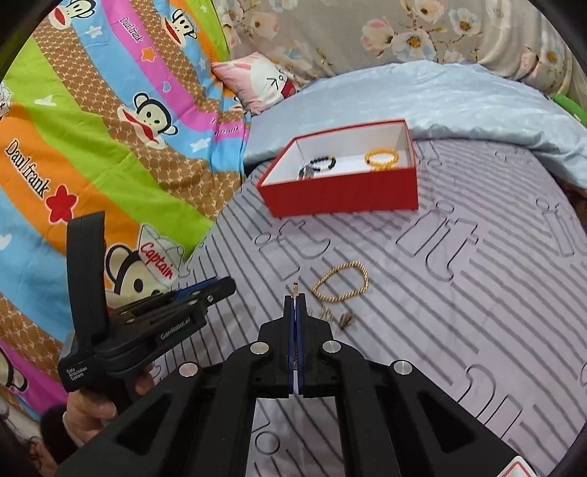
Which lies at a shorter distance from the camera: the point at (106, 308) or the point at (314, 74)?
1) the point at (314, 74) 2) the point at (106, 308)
2
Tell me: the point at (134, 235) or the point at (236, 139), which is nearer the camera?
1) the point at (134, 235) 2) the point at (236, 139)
1
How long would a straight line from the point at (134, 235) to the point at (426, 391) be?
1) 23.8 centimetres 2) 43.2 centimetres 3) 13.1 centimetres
2
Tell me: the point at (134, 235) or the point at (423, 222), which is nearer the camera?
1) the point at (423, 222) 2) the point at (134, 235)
1
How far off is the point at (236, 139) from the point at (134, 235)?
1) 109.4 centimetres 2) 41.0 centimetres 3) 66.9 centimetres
2
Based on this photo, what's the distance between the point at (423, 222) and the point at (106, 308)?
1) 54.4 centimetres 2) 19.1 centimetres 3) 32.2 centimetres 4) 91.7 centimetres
3
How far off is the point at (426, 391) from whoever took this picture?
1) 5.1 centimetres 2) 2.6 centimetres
1
